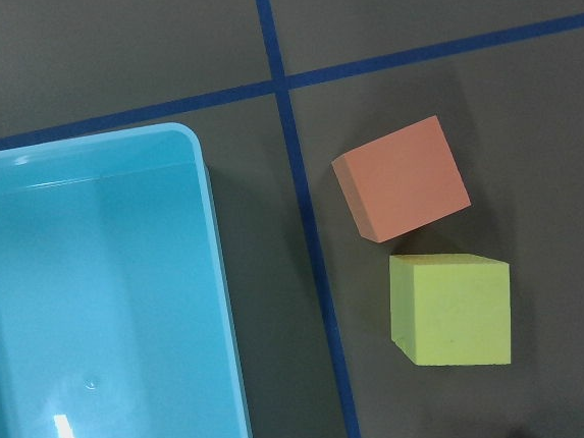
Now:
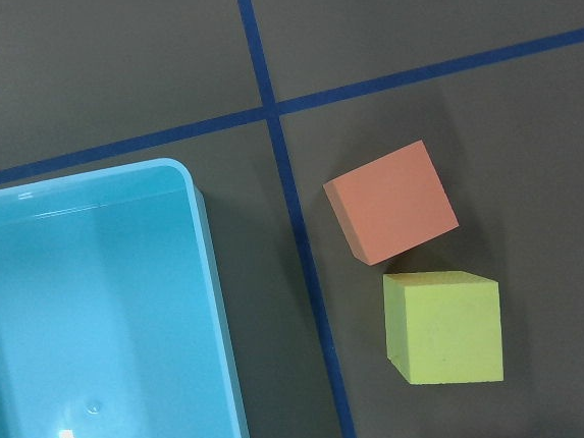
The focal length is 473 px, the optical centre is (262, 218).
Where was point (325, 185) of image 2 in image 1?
[333, 162]
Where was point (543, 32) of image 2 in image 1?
[561, 11]
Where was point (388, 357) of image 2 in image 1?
[392, 338]
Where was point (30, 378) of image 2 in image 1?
[27, 351]
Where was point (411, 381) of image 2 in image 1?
[417, 362]
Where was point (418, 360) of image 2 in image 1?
[425, 340]
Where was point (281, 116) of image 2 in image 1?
[291, 90]
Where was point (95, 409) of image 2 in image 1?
[92, 385]
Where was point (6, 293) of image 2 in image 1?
[4, 265]
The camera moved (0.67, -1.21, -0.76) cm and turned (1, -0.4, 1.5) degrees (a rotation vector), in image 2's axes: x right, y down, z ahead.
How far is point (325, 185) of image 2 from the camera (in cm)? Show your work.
Same point in image 1: (333, 162)
Lens distortion: small
Without the rotation = (333, 162) rotated by (-1, 0.4, -1.5) degrees = (335, 168)
Disparity in y = 168 - 185 = -17 px
Pixels from centre = 168 - 218 = -50 px
Depth = (focal length * move down - pixels from centre * move ahead) / disparity = (473 * (-1.21) - (-50) * (-0.76)) / (-17) = (-572.33 - 38) / (-17) = -610.33 / (-17) = 35.9 cm
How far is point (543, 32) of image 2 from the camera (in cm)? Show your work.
Same point in image 1: (561, 11)
Lens distortion: small
Without the rotation = (561, 11) rotated by (-1, 0.4, -1.5) degrees = (558, 12)
Disparity in y = 12 - 32 = -20 px
Pixels from centre = 12 - 218 = -206 px
Depth = (focal length * move down - pixels from centre * move ahead) / disparity = (473 * (-1.21) - (-206) * (-0.76)) / (-20) = (-572.33 - 156.56) / (-20) = -728.89 / (-20) = 36.4 cm
